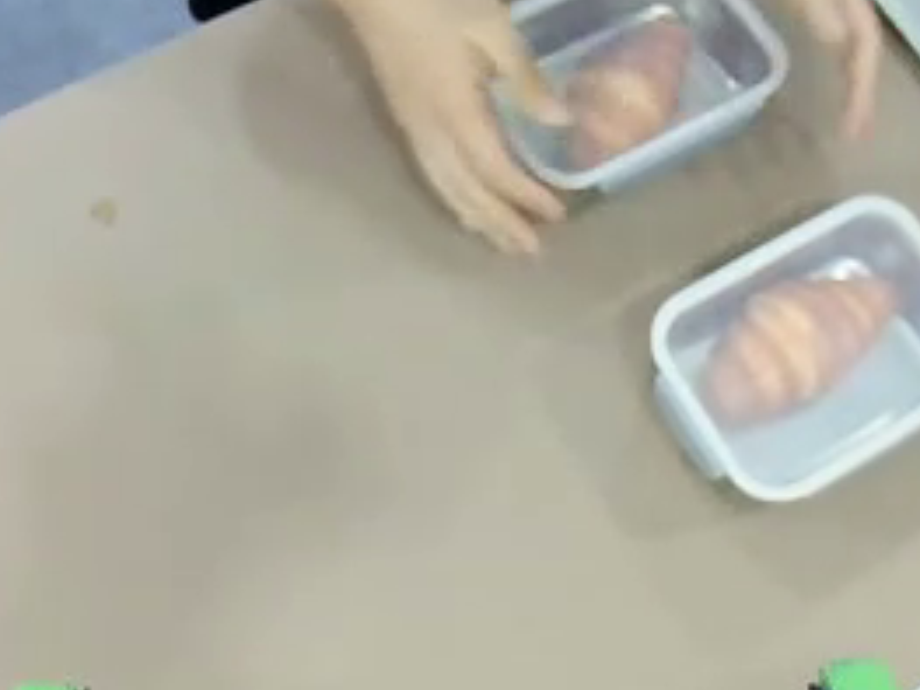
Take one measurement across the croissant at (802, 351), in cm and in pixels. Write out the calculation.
Real size: about 6.8 cm
Opposite edges: (771, 287), (822, 390)
Apparent size = sqrt((822 - 771)^2 + (390 - 287)^2) = 115 px
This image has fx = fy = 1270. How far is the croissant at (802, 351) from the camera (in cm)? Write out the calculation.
Depth = focal length * real size / apparent size = 1270 * 6.8 / 115 = 75.1 cm
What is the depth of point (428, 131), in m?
0.70
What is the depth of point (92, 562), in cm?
70.1
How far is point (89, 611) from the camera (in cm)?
69.1
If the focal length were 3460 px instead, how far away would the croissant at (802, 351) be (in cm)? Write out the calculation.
Depth = focal length * real size / apparent size = 3460 * 6.8 / 115 = 204.6 cm
